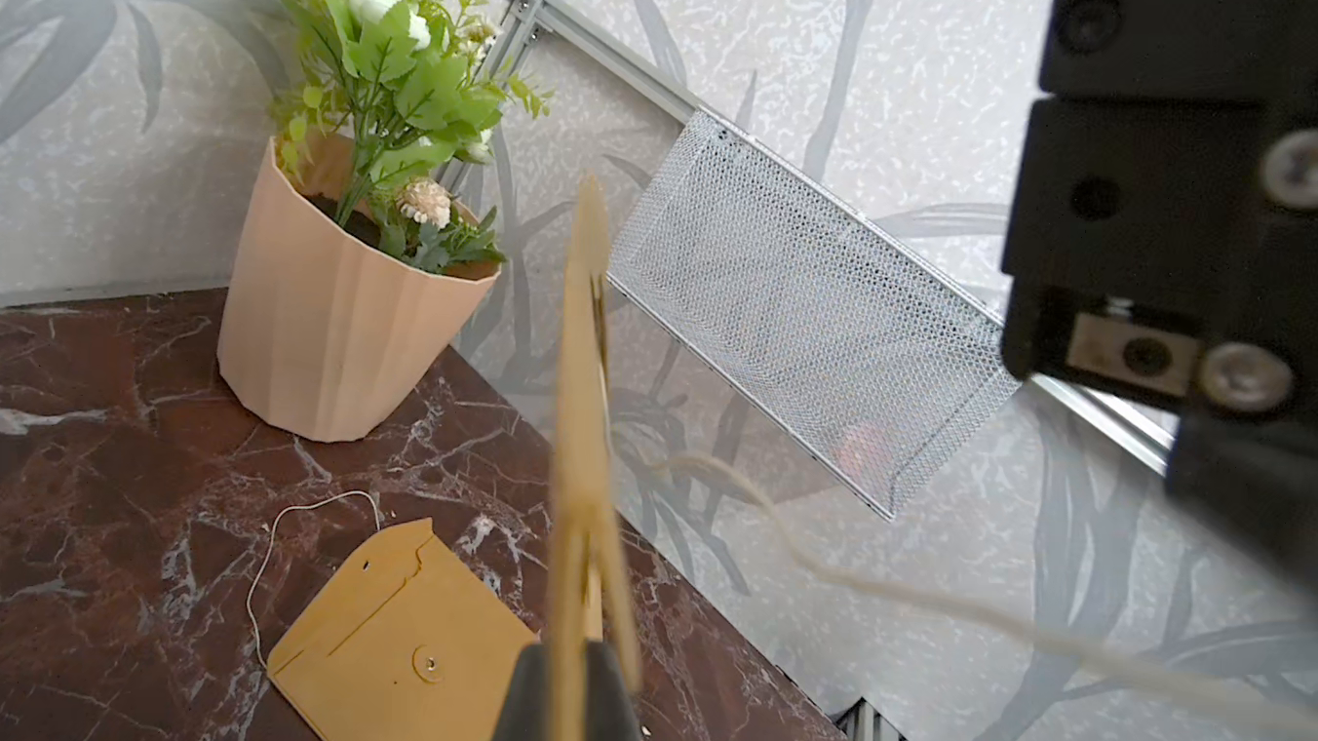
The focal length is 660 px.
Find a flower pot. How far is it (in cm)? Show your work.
Location: (340, 322)
Edges: (244, 227), (418, 378)
Apparent span = sqrt((418 - 244)^2 + (378 - 227)^2) = 230 px
Real span: about 16.9 cm
Depth = focal length * real span / apparent span = 660 * 16.9 / 230 = 48.5 cm
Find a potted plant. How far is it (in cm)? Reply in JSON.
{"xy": [367, 265], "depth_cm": 45.1}
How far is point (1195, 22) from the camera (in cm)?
7.9
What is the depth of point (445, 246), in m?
0.57
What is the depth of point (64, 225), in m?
0.52
